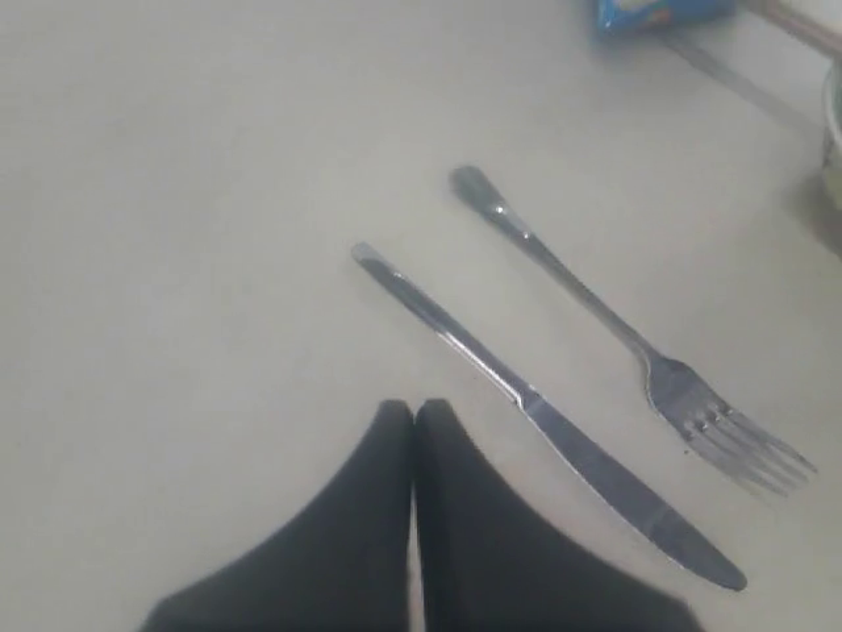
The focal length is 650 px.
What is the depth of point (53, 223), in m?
0.340
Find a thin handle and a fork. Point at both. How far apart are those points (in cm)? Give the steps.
Thin handle: at (475, 190), depth ≈ 33.9 cm
Fork: at (715, 428), depth ≈ 27.1 cm
Difference across the image ≈ 14.4 cm
Depth difference = 33.9 − 27.1 = 6.8 cm
Straight-line distance = √(difference across the image² + depth difference²) = √(14.4² + 6.8²) = 15.9 cm
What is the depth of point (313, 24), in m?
0.406
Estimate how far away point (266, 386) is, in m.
0.289
